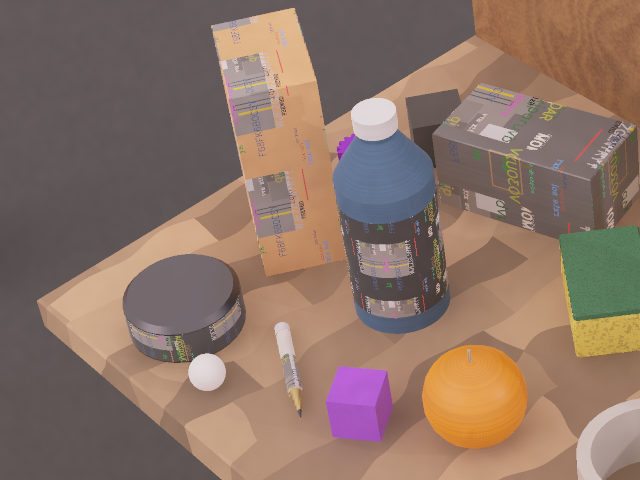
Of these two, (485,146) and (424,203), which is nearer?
(424,203)

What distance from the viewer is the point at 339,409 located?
1.28 meters

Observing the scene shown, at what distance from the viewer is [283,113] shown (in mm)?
1343

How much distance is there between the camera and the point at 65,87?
2.98 metres

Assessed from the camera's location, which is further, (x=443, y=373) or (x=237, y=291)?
(x=237, y=291)

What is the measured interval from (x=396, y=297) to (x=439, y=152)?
0.14 metres

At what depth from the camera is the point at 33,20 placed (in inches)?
123.49

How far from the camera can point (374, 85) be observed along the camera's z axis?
286.7cm

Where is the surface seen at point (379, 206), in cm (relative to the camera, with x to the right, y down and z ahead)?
(3.9, -2.2, 129.2)

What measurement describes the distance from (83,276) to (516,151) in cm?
33.8

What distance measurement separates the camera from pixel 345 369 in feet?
4.26

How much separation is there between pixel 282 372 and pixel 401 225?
5.47 inches

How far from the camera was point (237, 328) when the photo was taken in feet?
4.53

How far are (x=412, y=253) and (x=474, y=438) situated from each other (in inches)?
5.78

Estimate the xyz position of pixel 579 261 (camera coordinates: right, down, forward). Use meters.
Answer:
(0.178, 0.015, 1.336)

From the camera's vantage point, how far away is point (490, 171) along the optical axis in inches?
55.71

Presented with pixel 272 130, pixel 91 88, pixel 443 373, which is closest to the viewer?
pixel 443 373
